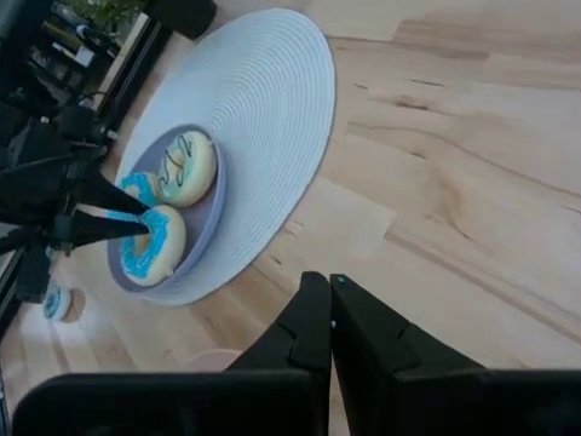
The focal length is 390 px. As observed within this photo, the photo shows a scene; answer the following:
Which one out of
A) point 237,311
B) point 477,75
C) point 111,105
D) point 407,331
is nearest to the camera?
point 407,331

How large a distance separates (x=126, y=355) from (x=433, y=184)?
0.361 metres

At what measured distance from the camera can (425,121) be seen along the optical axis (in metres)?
0.293

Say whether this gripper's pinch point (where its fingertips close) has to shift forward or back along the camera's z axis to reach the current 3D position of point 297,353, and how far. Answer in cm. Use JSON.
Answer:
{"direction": "back", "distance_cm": 4.6}

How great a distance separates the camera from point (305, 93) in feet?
1.255

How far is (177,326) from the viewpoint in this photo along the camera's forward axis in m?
0.388

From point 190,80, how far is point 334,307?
519 mm

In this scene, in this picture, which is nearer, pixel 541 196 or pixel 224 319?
pixel 541 196

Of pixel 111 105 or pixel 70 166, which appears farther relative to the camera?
pixel 111 105

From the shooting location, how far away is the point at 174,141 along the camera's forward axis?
0.439 m

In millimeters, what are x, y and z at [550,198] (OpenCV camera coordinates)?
(149, -11, 225)

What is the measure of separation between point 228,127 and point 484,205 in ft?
0.959

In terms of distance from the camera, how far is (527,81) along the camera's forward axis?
25.5 centimetres

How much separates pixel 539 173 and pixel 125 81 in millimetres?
616

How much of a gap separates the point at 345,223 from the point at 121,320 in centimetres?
30.4

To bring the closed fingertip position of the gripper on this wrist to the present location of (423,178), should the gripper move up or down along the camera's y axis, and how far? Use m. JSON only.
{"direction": "up", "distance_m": 0.047}

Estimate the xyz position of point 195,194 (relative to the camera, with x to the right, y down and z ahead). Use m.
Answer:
(-0.096, -0.024, 0.398)

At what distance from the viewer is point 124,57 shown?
26.59 inches

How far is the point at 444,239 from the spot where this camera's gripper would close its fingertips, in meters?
0.171

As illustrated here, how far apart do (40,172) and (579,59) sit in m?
0.398

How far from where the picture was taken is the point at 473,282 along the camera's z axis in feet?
0.771

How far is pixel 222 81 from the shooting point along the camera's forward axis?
0.486m

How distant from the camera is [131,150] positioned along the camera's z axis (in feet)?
1.906

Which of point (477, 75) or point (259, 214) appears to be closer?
point (477, 75)

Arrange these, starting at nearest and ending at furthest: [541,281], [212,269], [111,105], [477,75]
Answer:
[541,281], [477,75], [212,269], [111,105]

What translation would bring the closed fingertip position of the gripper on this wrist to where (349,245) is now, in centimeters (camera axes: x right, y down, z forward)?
(3.4, 0.1, 18.9)

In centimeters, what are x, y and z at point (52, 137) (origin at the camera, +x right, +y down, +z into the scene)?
(-19.7, -6.7, 32.3)
